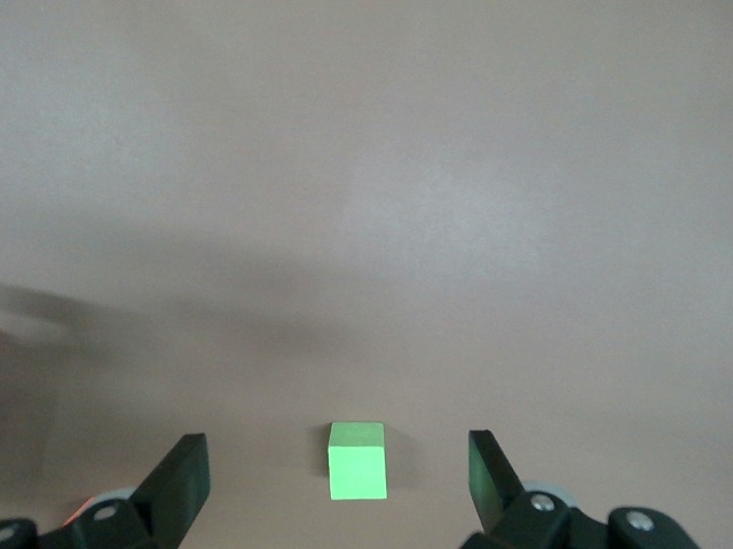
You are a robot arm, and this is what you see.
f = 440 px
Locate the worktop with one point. 367,172
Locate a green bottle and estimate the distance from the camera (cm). I can't answer that: there isn't a green bottle in the photo.
